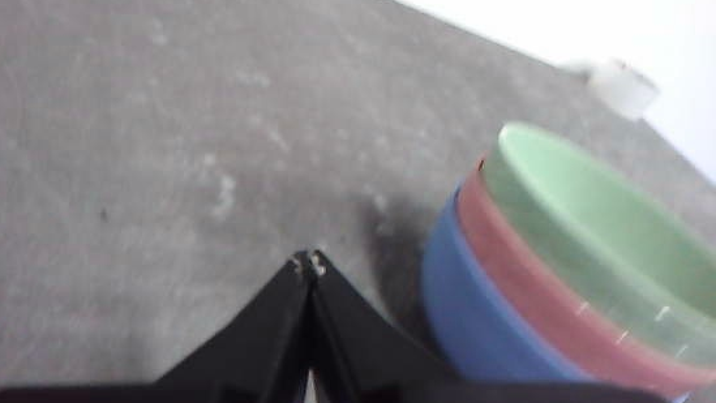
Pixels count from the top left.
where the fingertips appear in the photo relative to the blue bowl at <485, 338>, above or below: above
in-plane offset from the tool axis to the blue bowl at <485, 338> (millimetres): right: 84, then down: 110
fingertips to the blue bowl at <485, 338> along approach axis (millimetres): 117
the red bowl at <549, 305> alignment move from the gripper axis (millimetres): right: 103, then down: 79
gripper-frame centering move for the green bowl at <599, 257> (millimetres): right: 116, then down: 52
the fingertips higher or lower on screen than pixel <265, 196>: lower
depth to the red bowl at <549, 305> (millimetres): 253
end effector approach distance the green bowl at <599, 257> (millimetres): 94
